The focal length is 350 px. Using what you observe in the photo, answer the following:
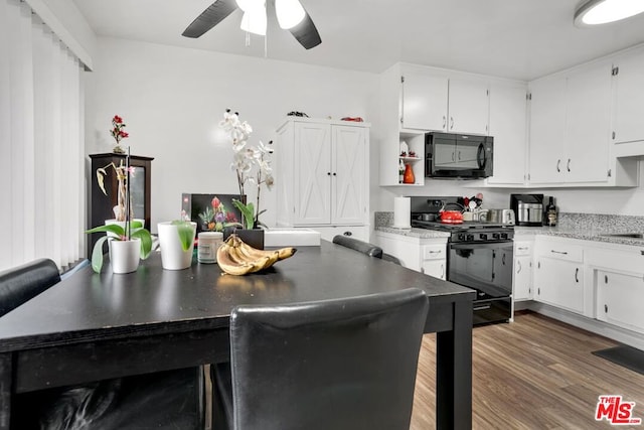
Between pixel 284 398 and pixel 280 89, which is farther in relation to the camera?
pixel 280 89

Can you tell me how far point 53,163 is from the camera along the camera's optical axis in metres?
2.23

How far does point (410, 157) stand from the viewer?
3.63m

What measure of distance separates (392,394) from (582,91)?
3.98m

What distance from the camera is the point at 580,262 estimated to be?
3.13m

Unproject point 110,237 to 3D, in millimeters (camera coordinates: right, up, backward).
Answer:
(-749, -78, -1241)

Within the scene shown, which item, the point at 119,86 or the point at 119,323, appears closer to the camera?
the point at 119,323

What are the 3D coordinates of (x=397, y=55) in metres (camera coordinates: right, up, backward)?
(0.73, 1.52, -3.36)

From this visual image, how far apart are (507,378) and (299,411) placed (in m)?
2.17

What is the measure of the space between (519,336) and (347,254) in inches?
91.7

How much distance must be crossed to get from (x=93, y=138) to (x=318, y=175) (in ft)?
6.41

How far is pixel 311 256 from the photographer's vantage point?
5.23ft

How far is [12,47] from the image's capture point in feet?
5.83

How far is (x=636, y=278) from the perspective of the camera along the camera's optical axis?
2713 mm

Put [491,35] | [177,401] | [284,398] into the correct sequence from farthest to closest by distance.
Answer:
[491,35], [177,401], [284,398]

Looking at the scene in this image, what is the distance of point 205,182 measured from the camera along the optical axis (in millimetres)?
3328

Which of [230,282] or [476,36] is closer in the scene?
[230,282]

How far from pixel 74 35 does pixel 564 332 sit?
4650 mm

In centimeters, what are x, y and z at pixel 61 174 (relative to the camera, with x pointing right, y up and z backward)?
(-176, 27, -238)

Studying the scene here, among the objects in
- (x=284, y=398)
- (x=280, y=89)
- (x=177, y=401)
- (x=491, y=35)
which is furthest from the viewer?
(x=280, y=89)

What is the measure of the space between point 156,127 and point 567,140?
13.2ft

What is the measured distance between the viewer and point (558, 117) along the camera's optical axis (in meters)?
3.70

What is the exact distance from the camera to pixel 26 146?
1915 millimetres
